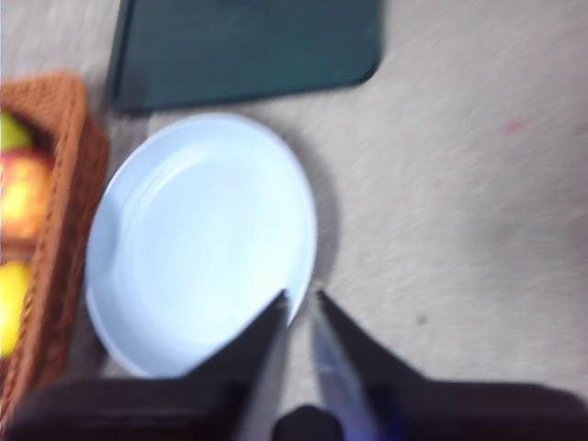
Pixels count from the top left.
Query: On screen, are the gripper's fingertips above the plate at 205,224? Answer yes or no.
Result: No
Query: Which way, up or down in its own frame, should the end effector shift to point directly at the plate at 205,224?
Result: down
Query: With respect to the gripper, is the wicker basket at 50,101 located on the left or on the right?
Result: left
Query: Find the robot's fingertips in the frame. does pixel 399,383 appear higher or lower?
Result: Lower
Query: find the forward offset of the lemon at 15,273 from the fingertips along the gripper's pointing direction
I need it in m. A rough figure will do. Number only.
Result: 0.18
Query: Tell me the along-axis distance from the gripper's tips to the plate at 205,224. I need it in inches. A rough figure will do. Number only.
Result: 8
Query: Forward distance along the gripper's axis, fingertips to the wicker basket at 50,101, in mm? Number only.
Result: 274
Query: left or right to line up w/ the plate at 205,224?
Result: left
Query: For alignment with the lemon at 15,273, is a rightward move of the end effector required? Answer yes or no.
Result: No
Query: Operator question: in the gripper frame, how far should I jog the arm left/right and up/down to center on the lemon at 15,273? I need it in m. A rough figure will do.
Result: left: 0.22 and down: 0.08
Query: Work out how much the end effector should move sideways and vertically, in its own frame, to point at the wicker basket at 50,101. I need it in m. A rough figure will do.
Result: left: 0.22 and up: 0.04
